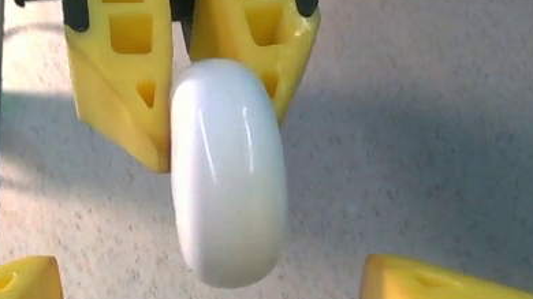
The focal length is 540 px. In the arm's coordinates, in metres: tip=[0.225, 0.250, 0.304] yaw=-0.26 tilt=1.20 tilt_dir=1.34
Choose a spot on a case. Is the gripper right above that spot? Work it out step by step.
Case: pixel (228, 168)
Spot straight below the gripper: below the image
Gap right in the image ≈ 0.005 m
Gap up in the image ≈ 0.018 m
Image right, in the arm's axes = (cos(yaw), sin(yaw)) = (cos(-0.26), sin(-0.26)) = (0.966, -0.257)
Image up, in the arm's axes = (-sin(yaw), cos(yaw)) = (0.257, 0.966)
Move = gap right × image right + gap up × image up = 0.005 × (0.966, -0.257) + 0.018 × (0.257, 0.966) = (0.009, 0.016) m
Target = tip + move = (0.225, 0.250) + (0.009, 0.016) = (0.234, 0.266) m
Distance to move = √(0.009² + 0.016²) = 0.018 m
Lined up (within 0.02 m)? 0.018 < 0.02, so yes
